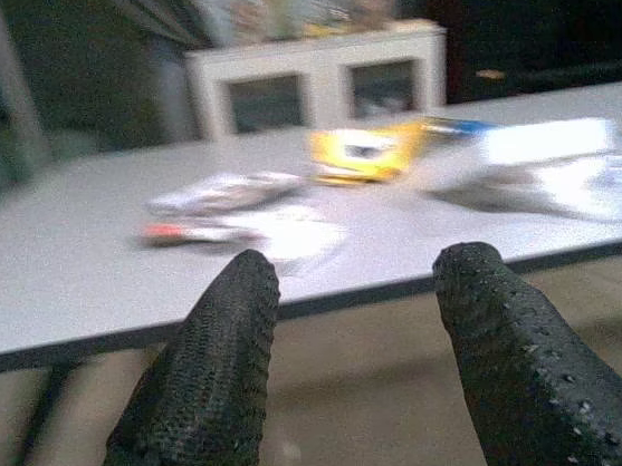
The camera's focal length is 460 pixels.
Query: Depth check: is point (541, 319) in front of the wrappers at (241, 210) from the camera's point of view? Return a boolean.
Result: true
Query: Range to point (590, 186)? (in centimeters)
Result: roughly 43.5 centimeters
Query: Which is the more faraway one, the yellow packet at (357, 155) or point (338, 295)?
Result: the yellow packet at (357, 155)
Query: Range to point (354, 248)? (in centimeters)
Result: roughly 41.6 centimeters
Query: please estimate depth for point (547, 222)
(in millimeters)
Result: roughly 416 millimeters
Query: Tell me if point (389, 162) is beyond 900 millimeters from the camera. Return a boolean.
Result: false
